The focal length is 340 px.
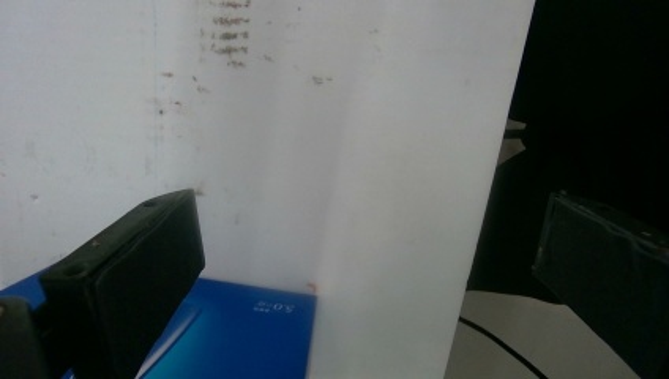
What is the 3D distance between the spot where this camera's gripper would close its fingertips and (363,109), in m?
0.192

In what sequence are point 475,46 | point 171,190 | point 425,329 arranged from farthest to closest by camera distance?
point 425,329 → point 171,190 → point 475,46

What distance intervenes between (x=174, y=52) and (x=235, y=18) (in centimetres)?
5.9

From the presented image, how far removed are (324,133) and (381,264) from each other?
0.433 feet

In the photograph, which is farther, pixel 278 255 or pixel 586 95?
pixel 586 95

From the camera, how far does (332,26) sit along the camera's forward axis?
27.5 cm

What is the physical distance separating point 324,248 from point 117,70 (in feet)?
0.768

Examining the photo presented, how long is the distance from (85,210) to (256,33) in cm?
22.5

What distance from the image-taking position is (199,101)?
290 millimetres

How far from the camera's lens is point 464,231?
31.3 centimetres

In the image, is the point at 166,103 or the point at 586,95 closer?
the point at 166,103

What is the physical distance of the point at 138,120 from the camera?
294 mm

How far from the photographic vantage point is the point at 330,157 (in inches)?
11.76

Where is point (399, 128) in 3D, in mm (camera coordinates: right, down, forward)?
(55, -52, 292)

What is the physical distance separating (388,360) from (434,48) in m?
0.297

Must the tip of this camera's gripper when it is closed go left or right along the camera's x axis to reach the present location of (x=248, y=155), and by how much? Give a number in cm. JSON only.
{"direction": "left", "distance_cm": 8.5}

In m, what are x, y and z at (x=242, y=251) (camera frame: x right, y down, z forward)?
(-0.087, 0.058, 0.321)

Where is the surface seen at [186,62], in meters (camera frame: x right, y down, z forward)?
(-0.123, -0.106, 0.283)

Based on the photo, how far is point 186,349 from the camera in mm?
235

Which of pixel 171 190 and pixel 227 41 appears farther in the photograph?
pixel 171 190

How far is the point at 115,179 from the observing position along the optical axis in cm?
30.7

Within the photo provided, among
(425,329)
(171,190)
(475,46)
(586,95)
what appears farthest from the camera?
(586,95)

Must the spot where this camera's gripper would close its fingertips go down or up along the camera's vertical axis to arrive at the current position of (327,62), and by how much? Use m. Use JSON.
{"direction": "up", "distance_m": 0.112}

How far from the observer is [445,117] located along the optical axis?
29.0 centimetres

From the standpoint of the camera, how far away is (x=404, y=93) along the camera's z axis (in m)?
0.286

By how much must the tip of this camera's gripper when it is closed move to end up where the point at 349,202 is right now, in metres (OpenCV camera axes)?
(0.003, 0.004, 0.194)

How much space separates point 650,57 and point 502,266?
28.3cm
